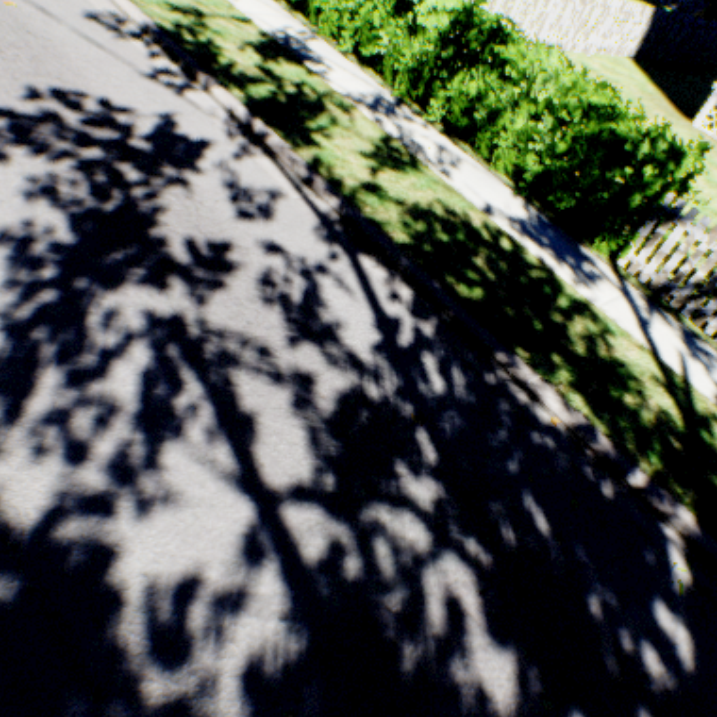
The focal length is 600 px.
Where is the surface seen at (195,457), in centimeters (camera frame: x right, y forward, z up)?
(-114, 444, -71)

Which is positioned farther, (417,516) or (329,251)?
(329,251)

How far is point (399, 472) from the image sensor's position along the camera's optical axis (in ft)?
15.9

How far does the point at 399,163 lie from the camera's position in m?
8.54

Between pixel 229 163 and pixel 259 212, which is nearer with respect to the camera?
pixel 259 212

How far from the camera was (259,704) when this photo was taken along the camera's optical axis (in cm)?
343

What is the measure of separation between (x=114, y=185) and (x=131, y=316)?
192cm

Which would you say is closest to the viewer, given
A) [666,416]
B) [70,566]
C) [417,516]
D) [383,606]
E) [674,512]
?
[70,566]

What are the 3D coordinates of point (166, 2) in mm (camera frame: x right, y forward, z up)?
(-2940, 9979, 5575)

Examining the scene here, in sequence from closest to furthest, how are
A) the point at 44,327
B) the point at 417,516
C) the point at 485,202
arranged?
the point at 417,516 → the point at 44,327 → the point at 485,202

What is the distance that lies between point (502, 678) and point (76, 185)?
578cm

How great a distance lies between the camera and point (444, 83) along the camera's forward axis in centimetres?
961

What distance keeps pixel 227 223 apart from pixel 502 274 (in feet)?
10.6

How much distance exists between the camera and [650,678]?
4141 millimetres

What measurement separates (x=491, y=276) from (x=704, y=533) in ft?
11.8

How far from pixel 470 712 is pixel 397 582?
0.92m

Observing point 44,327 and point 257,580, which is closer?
point 257,580

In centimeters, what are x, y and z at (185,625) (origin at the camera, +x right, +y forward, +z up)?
(-99, 363, -156)

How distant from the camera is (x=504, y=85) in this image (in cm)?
978

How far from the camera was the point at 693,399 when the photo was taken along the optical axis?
6.60 meters

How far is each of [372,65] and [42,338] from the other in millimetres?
8779

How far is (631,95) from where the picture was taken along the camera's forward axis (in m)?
16.3

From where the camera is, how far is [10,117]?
6.72 m
